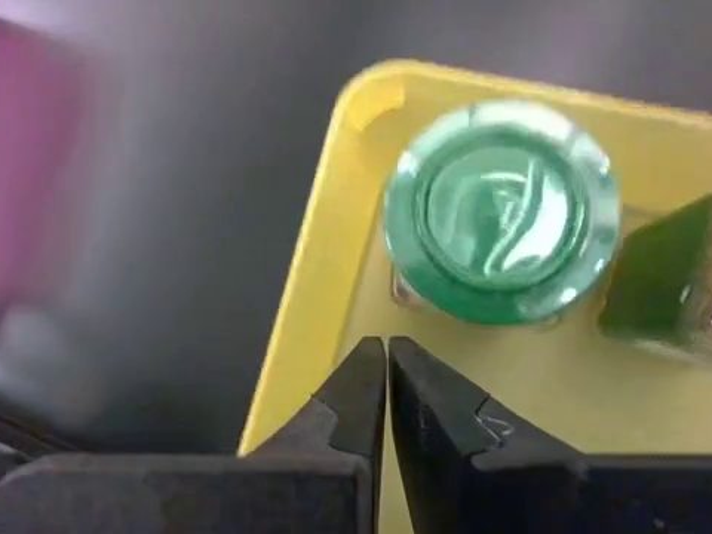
Which side edge of the image is the green-lidded spice jar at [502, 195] not close to, right or left? left
Suppose a robot must pull the green-lidded spice jar, not push it, so it lines up with the image centre. Which side of the green-lidded spice jar should the gripper hold, right or left? left
